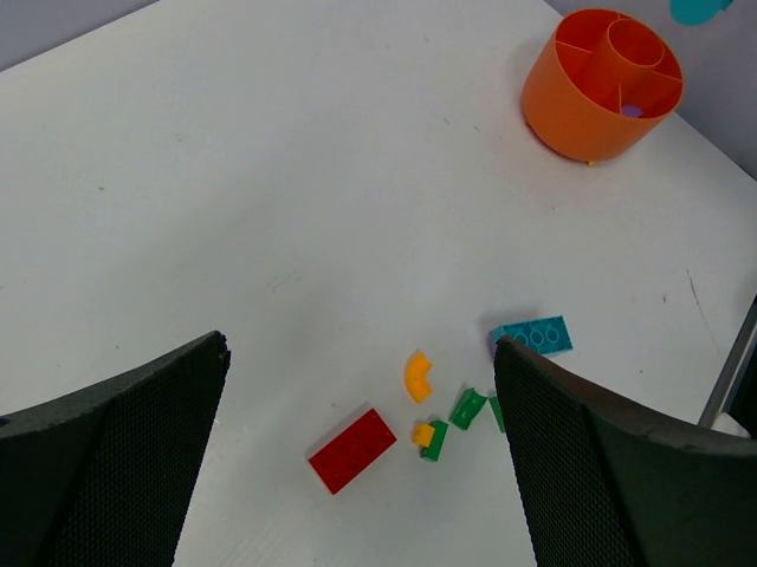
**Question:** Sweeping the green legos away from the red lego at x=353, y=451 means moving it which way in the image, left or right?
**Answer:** right

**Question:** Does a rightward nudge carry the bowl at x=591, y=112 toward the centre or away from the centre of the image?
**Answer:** away from the centre

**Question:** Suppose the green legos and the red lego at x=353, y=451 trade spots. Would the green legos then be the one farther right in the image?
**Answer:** no

